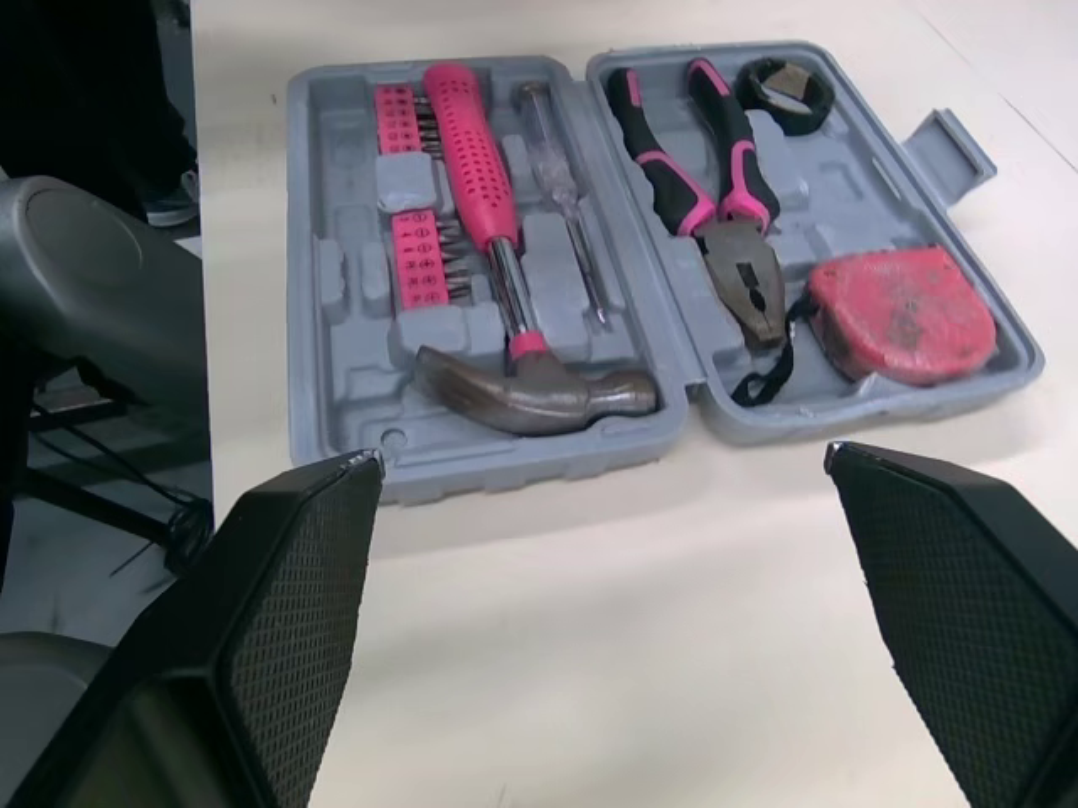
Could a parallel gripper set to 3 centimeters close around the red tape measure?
No
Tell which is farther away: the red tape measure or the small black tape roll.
The small black tape roll is deeper.
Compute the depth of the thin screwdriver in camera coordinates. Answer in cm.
Somewhere near 25.8 centimeters.
